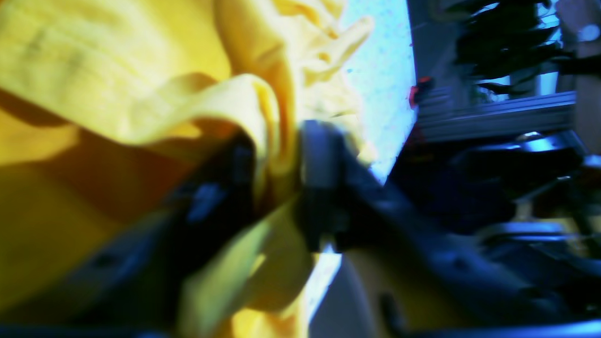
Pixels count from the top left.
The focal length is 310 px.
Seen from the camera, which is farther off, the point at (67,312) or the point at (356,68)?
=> The point at (356,68) sits farther back.
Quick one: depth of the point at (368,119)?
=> The depth is 42.1 centimetres.
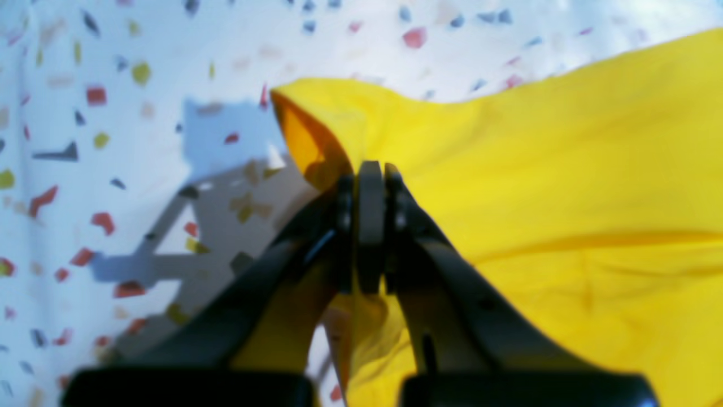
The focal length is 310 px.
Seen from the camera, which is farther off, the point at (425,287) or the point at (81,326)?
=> The point at (81,326) sits farther back.
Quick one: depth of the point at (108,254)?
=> The depth is 15.6 centimetres.
